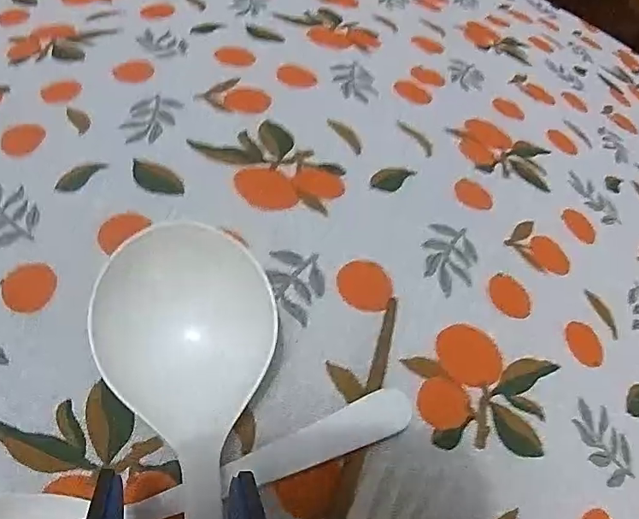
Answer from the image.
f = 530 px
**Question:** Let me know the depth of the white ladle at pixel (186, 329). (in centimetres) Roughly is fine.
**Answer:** 15cm

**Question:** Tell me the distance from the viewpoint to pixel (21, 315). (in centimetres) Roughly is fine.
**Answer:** 16cm

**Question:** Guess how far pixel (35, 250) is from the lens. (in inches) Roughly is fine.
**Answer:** 7in

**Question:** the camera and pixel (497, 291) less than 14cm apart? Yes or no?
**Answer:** no

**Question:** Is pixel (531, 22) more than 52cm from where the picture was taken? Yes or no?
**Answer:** no

